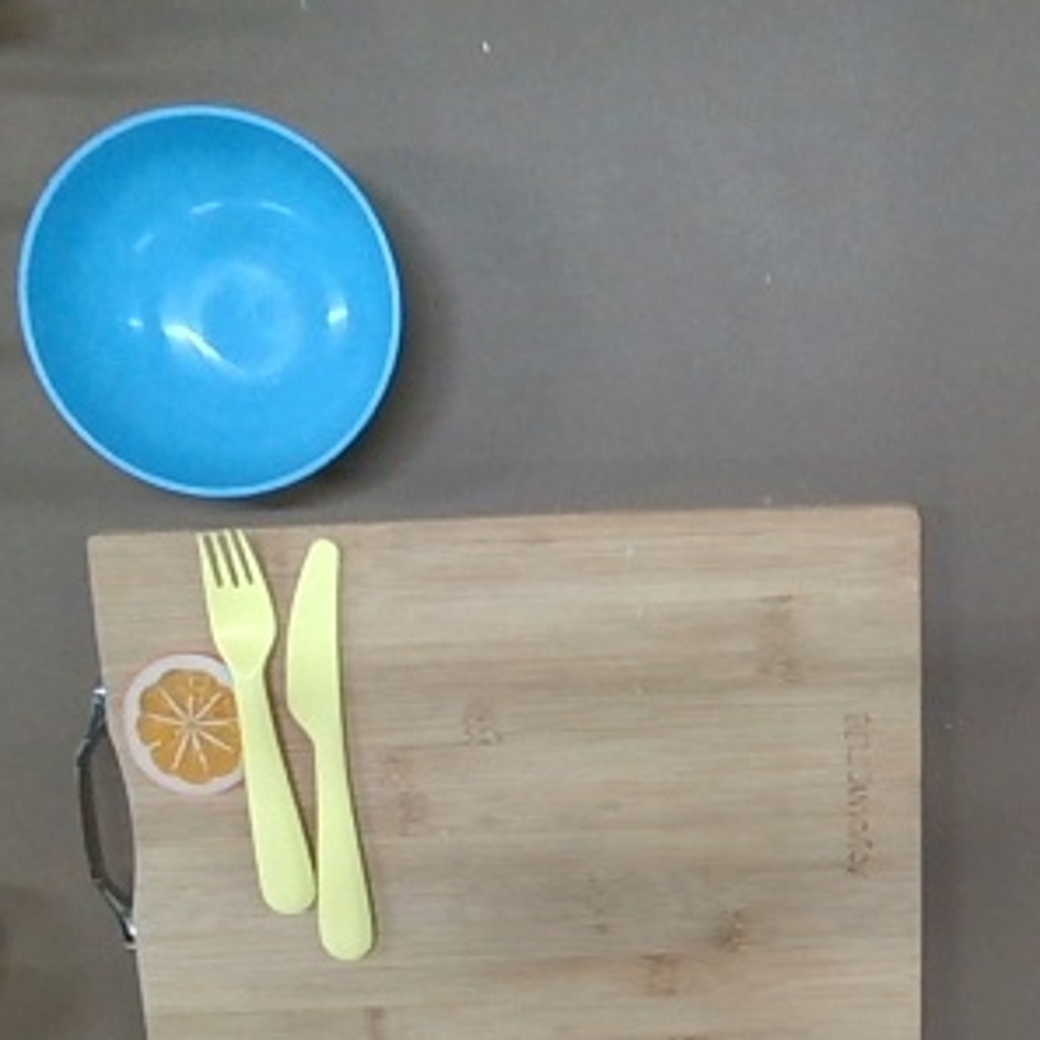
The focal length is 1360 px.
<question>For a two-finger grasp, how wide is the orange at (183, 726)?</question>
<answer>0.046 m.</answer>
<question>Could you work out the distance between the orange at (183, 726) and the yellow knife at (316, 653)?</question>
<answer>0.063 m.</answer>
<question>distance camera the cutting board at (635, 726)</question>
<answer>0.551 m.</answer>
